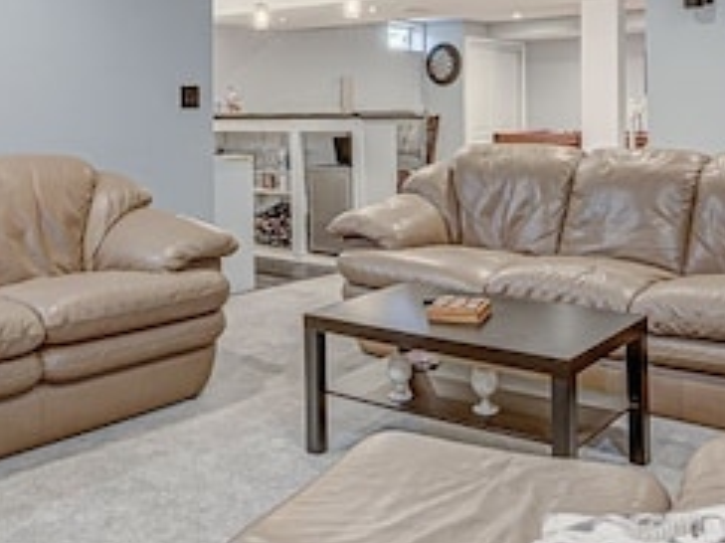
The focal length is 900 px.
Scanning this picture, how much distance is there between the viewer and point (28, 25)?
4.17 meters

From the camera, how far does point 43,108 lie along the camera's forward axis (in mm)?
4294

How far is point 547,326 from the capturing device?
277cm

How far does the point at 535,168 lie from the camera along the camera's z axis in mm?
4298

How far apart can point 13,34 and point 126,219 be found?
46.8 inches

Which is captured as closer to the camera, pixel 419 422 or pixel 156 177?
pixel 419 422

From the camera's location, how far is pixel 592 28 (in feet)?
23.9

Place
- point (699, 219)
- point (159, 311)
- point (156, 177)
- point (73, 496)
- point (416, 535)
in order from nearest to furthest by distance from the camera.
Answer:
point (416, 535) → point (73, 496) → point (159, 311) → point (699, 219) → point (156, 177)

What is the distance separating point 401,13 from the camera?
8.79 metres

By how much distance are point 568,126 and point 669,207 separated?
23.8ft

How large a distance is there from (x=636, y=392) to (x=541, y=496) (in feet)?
4.56

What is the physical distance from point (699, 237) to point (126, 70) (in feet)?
9.56

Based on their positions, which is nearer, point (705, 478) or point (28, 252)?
point (705, 478)

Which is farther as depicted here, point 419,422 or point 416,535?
point 419,422

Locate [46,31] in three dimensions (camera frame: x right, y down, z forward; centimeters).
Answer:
(-154, -117, 424)

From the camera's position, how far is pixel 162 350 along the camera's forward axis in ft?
10.8

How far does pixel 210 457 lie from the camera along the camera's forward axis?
2.97 m

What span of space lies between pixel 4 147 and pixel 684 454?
318 cm

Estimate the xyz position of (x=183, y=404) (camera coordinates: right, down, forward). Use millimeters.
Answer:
(-668, 474, 3474)

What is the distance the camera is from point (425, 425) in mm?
3214

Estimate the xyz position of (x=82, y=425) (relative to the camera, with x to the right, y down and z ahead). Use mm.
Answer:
(-941, 495, 3136)

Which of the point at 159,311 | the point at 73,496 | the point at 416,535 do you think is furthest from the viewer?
the point at 159,311

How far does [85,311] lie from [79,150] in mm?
1698
